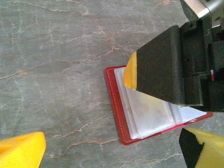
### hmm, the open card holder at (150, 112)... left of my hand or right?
Right.

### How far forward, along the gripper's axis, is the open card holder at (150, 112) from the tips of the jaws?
Approx. 8.4 centimeters.

